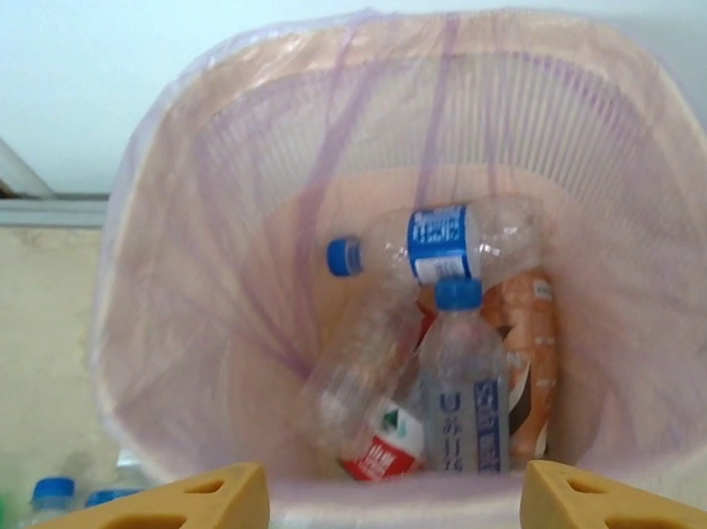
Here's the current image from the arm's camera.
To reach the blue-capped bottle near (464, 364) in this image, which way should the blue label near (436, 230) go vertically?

Down.

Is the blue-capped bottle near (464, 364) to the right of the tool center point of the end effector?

Yes.

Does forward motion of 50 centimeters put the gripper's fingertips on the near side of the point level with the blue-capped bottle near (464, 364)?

No.

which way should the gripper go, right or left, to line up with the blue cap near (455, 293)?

Right.

